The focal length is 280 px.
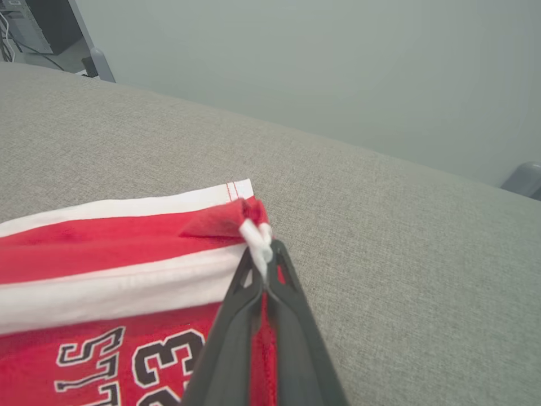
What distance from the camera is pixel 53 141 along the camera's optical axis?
250 millimetres

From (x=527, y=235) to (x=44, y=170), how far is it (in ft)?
1.21

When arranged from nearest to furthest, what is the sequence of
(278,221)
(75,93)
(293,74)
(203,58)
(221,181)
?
1. (278,221)
2. (221,181)
3. (75,93)
4. (293,74)
5. (203,58)

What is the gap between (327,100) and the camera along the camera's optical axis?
0.53 metres

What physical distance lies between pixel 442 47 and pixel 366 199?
32.6cm

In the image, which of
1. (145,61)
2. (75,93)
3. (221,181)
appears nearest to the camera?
(221,181)

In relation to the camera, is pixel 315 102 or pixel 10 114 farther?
pixel 315 102

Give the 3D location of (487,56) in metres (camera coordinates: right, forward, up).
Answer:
(0.285, 0.380, 0.193)

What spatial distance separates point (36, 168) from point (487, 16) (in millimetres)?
518

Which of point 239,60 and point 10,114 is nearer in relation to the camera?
point 10,114

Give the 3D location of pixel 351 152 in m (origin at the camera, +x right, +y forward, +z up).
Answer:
(0.072, 0.254, 0.044)

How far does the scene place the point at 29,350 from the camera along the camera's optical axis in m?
0.12

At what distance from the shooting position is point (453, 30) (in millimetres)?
379

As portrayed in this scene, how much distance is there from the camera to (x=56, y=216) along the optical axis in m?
0.17

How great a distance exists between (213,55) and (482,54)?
17.60 inches

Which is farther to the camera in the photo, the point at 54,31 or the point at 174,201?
the point at 54,31

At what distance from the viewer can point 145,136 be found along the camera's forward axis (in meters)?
0.26

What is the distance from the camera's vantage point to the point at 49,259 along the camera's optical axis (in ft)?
0.43

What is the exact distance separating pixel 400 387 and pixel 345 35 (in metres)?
0.47

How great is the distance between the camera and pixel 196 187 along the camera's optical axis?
209mm

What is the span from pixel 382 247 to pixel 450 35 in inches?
14.30

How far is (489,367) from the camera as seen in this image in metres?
0.13

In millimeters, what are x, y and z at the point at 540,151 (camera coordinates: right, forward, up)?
(407, 423, 77)
